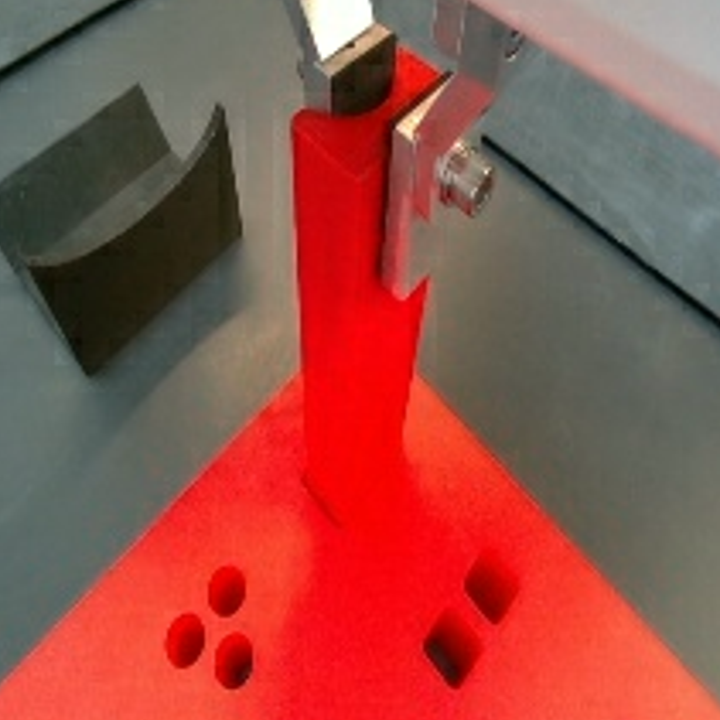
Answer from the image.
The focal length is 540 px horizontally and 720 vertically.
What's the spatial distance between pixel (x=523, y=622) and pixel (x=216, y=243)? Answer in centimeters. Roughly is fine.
approx. 24 centimeters
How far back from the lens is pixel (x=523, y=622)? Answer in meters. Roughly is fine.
approx. 0.21 meters
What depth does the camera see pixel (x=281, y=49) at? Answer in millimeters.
approx. 438 millimeters
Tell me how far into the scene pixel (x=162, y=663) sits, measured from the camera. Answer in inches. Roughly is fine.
approx. 8 inches
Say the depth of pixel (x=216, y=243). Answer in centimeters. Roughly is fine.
approx. 34 centimeters
